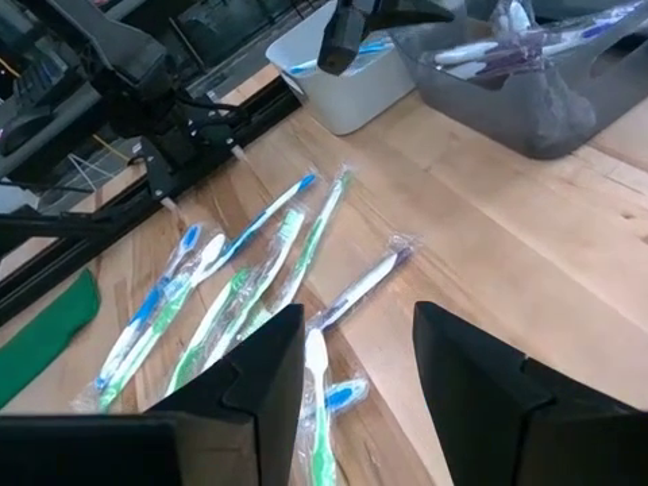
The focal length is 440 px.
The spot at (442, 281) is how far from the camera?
Its depth is about 11.7 inches.
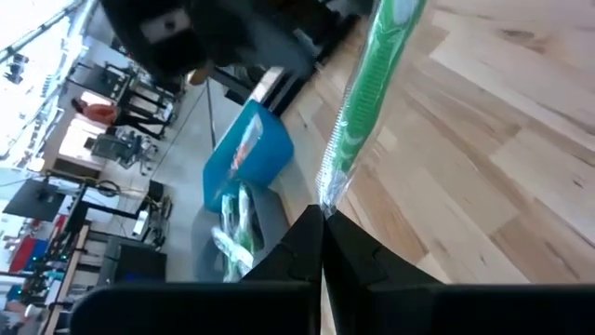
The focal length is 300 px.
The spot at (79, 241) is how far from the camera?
Its depth is about 122.8 inches.
